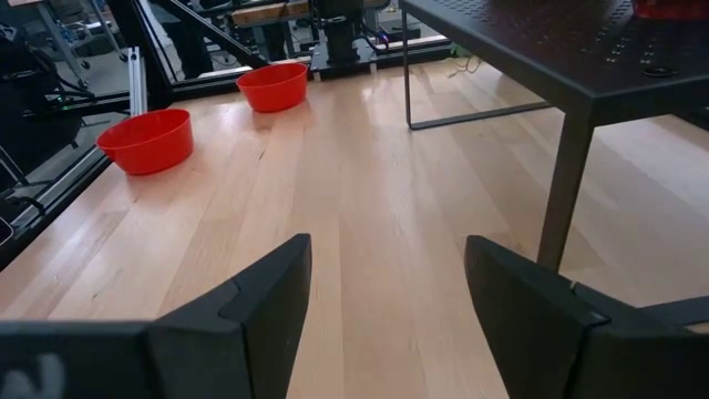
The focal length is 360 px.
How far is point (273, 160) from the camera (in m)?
0.471
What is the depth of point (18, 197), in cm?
41.3
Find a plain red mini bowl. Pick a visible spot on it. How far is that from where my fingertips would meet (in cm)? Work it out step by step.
Where the fingertips would meet: pixel (387, 261), depth ~ 10.9 cm
Plain red mini bowl: pixel (261, 89), depth ~ 59.2 cm
Ahead = object depth - fingertip depth = 59.2 - 10.9 = 48.3 cm
Right of the fingertips ~ -16.1 cm
Down from the fingertips ~ -20.2 cm
Distance = sqrt(ahead**2 + right**2 + down**2) = sqrt(48.3**2 + (-16.1)**2 + (-20.2)**2) = 54.8 cm
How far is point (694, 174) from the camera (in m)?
0.329
